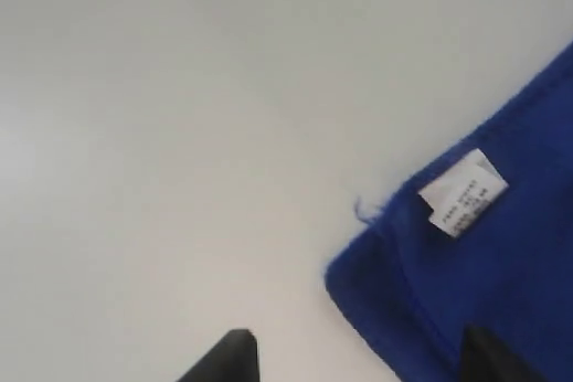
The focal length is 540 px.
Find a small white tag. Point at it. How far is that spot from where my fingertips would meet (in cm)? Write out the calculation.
Where the fingertips would meet: at (358, 367), depth ~ 12.0 cm
Small white tag: at (464, 193), depth ~ 19.8 cm
Forward = object depth - fingertip depth = 19.8 - 12.0 = 7.8 cm
Right of the fingertips ~ 4.0 cm
Down from the fingertips ~ -4.2 cm
Distance = sqrt(forward**2 + right**2 + down**2) = sqrt(7.8**2 + 4.0**2 + (-4.2)**2) = 9.7 cm
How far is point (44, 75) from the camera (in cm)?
21.3
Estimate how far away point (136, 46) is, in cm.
20.9
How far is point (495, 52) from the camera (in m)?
0.197
